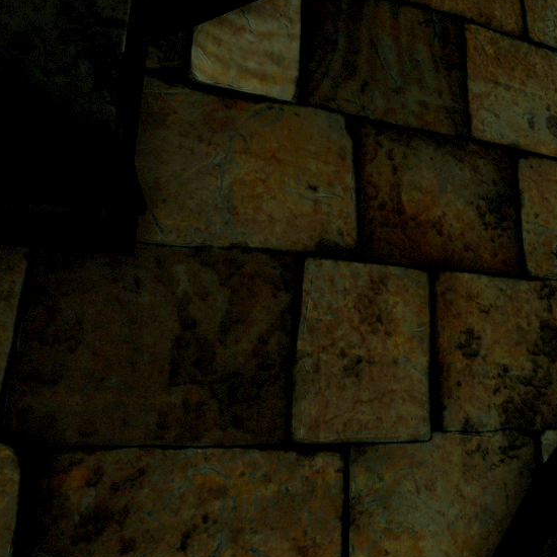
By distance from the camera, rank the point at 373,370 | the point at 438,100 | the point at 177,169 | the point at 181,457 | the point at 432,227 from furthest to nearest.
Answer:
the point at 438,100 → the point at 432,227 → the point at 373,370 → the point at 177,169 → the point at 181,457

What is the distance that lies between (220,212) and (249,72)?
0.62m

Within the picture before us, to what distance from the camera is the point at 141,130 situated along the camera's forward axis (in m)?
1.16

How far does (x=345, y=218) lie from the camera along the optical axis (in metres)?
1.34

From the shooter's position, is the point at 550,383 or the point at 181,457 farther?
the point at 550,383

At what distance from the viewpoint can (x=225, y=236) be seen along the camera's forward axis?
3.89 feet

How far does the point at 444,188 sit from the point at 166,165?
122 cm

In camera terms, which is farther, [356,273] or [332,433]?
[356,273]

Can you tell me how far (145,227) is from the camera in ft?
3.65

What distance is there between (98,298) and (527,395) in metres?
1.78

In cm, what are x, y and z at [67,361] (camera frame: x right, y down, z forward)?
(-66, 25, 100)

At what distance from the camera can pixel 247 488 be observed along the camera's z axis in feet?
3.59

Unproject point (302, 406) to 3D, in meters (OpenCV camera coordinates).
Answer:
(0.08, 0.46, 1.18)

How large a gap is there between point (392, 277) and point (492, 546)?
1106mm

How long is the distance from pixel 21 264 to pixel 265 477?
1.05 metres

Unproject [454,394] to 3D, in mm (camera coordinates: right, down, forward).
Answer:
(718, 473, 1359)

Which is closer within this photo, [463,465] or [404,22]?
[463,465]

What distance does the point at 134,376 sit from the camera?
104 cm

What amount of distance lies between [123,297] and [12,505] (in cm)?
64

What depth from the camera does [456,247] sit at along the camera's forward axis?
147cm

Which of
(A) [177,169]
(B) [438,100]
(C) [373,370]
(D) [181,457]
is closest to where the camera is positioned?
(D) [181,457]

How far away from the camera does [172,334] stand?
3.58 feet

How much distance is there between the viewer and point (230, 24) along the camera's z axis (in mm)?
1313
